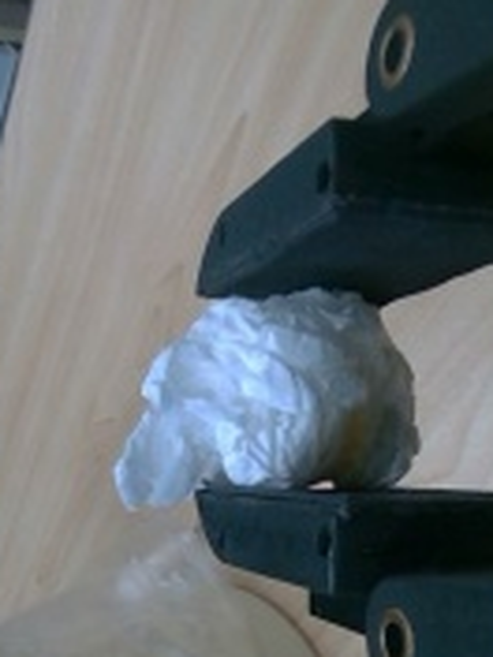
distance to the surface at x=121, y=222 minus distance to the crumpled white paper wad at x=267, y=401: 31.0 cm
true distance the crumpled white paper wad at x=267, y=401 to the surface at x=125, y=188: 32.2 cm
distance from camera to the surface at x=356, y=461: 9.7 cm
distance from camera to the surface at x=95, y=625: 28.5 cm
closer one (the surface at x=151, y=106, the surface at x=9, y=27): The surface at x=151, y=106
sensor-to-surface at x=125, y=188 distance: 40.3 cm
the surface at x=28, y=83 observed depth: 47.3 cm
